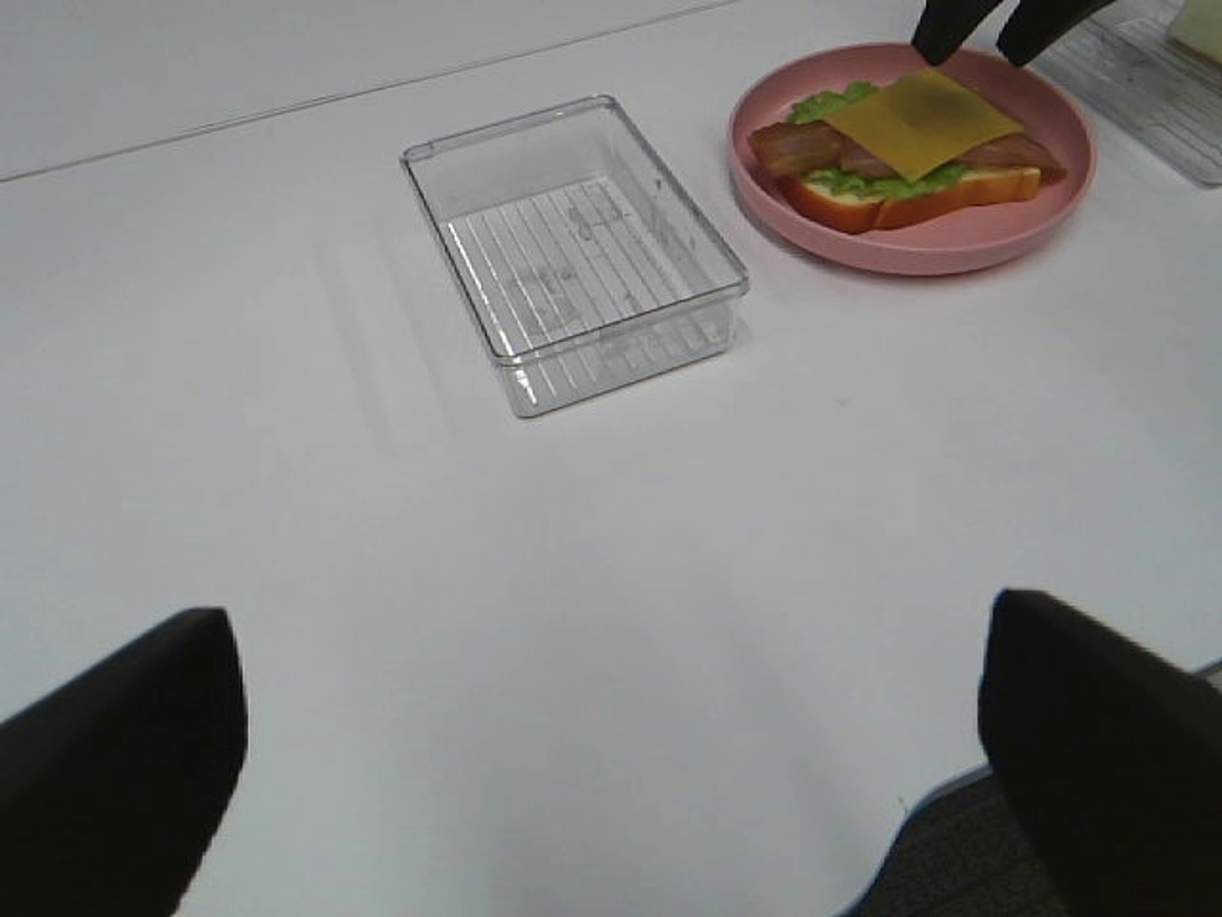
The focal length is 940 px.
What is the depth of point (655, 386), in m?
0.48
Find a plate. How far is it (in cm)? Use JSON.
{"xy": [978, 237], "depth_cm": 53.7}
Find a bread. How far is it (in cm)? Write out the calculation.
Location: (854, 214)
Endpoints: (792, 206), (1036, 194)
Size in the image = sqrt((1036 - 792)**2 + (206 - 194)**2) = 244 px
Actual size ~ 14.1 cm
Depth = focal length * actual size / size in the image = 940 * 14.1 / 244 = 54.3 cm
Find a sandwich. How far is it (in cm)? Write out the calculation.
Location: (867, 157)
Endpoints: (770, 177), (1020, 123)
Size in the image = sqrt((1020 - 770)**2 + (177 - 123)**2) = 256 px
Actual size ~ 15.0 cm
Depth = focal length * actual size / size in the image = 940 * 15.0 / 256 = 55.1 cm
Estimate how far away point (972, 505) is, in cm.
42.5
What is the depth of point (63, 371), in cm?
51.1
